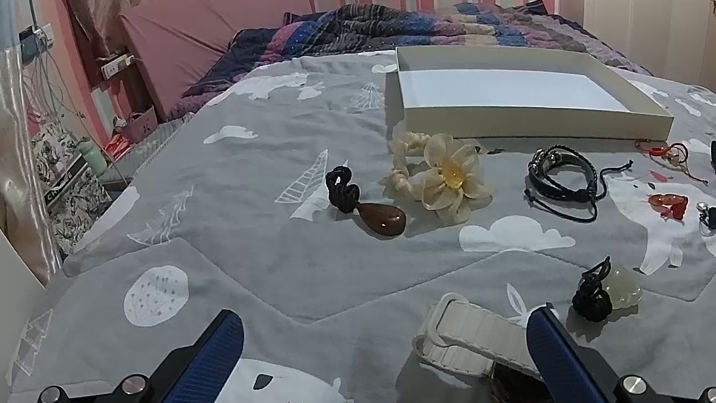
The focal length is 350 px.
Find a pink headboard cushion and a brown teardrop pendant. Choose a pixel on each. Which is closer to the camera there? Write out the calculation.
Pink headboard cushion: at (179, 34), depth ≈ 131.0 cm
Brown teardrop pendant: at (384, 219), depth ≈ 23.8 cm
Comparison: 23.8 < 131.0
Closer to the camera: brown teardrop pendant
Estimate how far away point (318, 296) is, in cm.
20.1
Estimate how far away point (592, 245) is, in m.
0.21
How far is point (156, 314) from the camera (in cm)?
19.3
